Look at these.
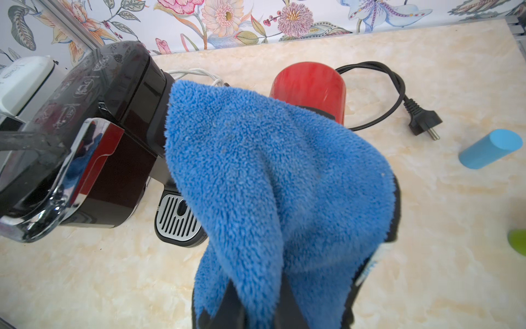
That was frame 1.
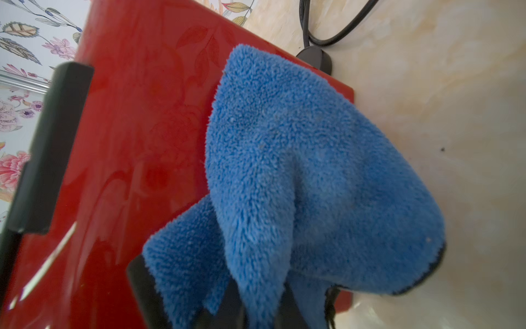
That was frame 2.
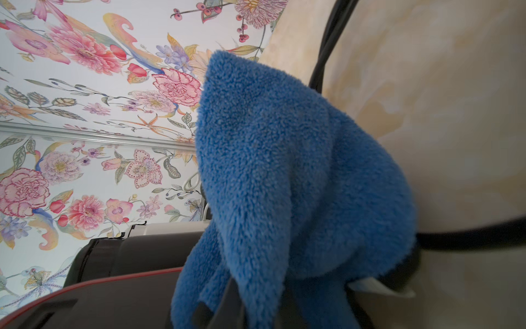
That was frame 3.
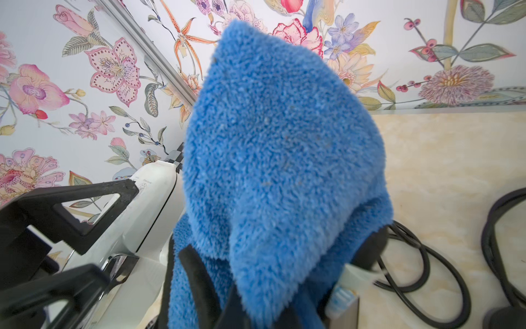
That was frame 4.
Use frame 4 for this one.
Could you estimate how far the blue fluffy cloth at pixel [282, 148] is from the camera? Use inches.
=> About 2.3 in from the camera.
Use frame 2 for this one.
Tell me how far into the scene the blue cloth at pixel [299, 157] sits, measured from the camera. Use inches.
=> 3.0 in.
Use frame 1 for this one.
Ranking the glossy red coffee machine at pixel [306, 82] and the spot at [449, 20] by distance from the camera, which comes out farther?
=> That's the spot at [449, 20].
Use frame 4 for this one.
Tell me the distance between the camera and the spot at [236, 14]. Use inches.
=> About 15.7 in from the camera.
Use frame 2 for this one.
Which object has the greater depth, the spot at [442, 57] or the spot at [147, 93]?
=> The spot at [442, 57] sits farther back.
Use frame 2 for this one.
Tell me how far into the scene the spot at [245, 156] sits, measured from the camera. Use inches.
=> Its depth is about 2.9 in.
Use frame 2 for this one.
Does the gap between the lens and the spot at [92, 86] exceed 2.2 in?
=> Yes
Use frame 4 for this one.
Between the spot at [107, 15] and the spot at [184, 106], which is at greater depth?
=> The spot at [184, 106] sits farther back.
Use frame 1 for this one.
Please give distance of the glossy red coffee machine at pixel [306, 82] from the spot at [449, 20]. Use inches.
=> About 20.2 in, straight-line.
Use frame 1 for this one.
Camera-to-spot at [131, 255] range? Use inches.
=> The spot at [131, 255] sits about 13.9 in away.
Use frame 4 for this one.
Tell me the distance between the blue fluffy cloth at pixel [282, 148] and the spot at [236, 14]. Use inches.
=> Approximately 17.6 in.
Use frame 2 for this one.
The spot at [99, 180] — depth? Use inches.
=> It's 3.4 in away.
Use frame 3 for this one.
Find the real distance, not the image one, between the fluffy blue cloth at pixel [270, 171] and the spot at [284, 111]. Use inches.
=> roughly 0.9 in
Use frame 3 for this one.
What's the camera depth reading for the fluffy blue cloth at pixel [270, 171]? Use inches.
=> I'd estimate 2.7 in.
